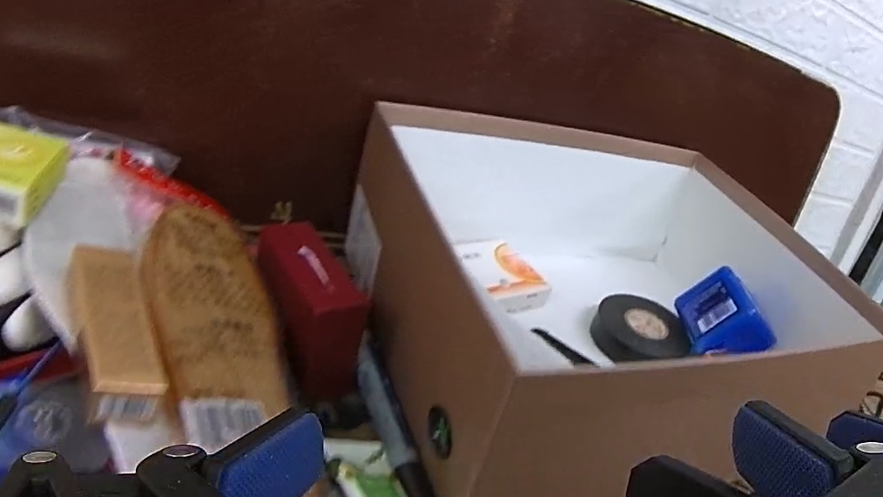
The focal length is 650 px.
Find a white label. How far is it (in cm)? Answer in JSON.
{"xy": [361, 240], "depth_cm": 43.1}
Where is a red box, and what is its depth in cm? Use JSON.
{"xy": [322, 307], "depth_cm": 31.2}
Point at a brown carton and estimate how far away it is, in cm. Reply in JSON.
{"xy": [530, 440], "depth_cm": 26.2}
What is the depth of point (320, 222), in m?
0.47
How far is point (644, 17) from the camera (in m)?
0.49
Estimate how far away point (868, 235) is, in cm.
86.4
